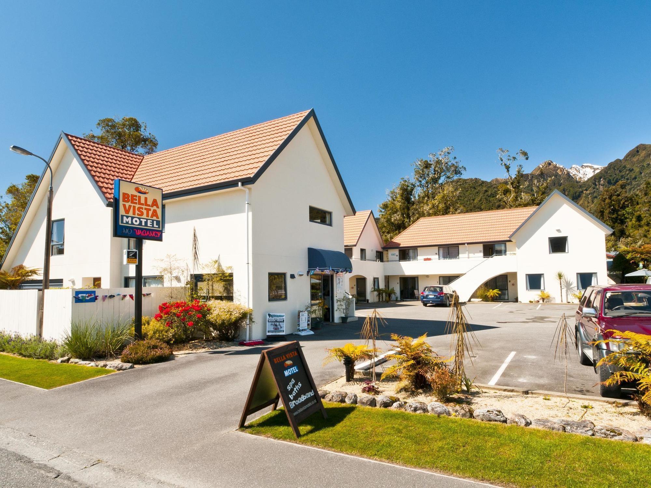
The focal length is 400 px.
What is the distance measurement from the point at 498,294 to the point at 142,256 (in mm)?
31287

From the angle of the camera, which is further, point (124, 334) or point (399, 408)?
point (124, 334)

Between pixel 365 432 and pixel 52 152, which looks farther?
pixel 52 152

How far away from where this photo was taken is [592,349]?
895cm

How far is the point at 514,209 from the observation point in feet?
128

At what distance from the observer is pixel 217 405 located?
768cm

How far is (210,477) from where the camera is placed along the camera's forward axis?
4.91 metres

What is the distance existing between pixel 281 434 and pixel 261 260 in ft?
31.9

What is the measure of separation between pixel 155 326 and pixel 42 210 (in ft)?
42.8

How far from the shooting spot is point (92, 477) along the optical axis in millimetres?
5047

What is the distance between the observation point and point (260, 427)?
6434 millimetres

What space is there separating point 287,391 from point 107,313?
365 inches

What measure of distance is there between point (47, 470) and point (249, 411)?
8.83 feet

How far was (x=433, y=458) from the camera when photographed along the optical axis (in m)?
5.15

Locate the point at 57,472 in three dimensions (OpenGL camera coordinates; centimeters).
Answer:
(-344, -294, -519)

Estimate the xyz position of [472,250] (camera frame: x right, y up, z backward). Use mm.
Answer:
(13778, -579, -37844)

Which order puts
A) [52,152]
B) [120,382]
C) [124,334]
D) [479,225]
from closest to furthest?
[120,382], [124,334], [52,152], [479,225]

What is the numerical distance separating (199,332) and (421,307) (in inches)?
790

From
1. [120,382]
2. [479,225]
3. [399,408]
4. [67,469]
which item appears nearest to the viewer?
[67,469]

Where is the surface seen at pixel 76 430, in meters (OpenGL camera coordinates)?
(-4.07, -3.05, -6.59)

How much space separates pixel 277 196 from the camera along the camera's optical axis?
16641mm

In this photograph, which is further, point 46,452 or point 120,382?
point 120,382

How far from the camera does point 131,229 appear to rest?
12.7 m
